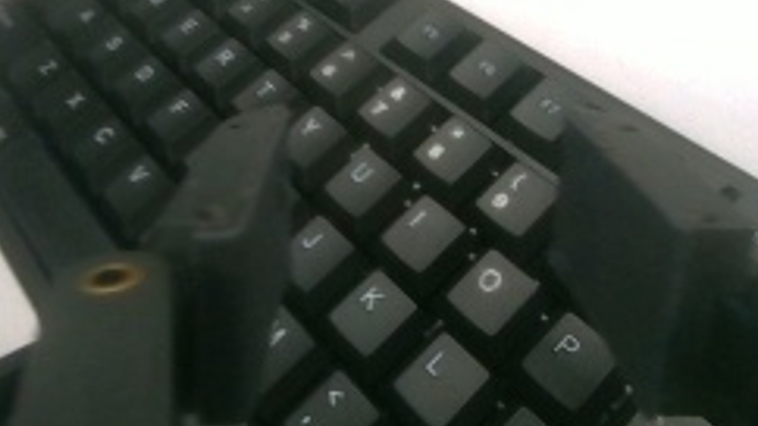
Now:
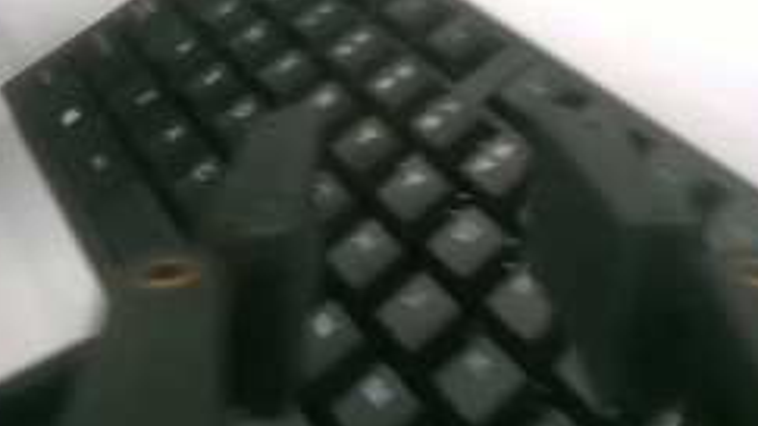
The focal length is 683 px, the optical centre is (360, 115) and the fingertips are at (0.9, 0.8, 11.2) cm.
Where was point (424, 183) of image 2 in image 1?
[373, 174]
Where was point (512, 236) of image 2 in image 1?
[471, 226]
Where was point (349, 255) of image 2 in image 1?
[298, 255]
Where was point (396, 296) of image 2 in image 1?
[349, 297]
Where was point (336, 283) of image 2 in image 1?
[287, 287]
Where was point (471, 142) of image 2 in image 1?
[424, 129]
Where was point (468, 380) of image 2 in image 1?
[429, 383]
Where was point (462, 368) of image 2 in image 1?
[422, 370]
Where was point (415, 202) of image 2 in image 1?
[364, 195]
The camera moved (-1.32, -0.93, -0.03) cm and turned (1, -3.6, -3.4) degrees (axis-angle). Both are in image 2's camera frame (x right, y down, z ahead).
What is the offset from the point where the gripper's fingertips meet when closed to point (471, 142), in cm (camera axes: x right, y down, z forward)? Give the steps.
Match in image 1: (424, 129)
Lens distortion: small
Without the rotation = (424, 129) rotated by (-1, 3.6, 3.4) degrees = (466, 146)
Parallax in x = 466 - 471 = -5 px, too small to triangulate
Estimated depth ~ 16.5 cm
Right of the camera = (x - centre x) * depth / focal length = (471 - 360) * 16.5 / 683 = 2.7 cm
Down from the camera = (y - centre y) * depth / focal length = (142 - 115) * 16.5 / 683 = 0.7 cm
Offset = (right, down, depth) - fingertips = (2.7, 0.7, 16.5) - (0.9, 0.8, 11.2) = (1.8, -0.1, 5.3) cm
Between the fingers? no
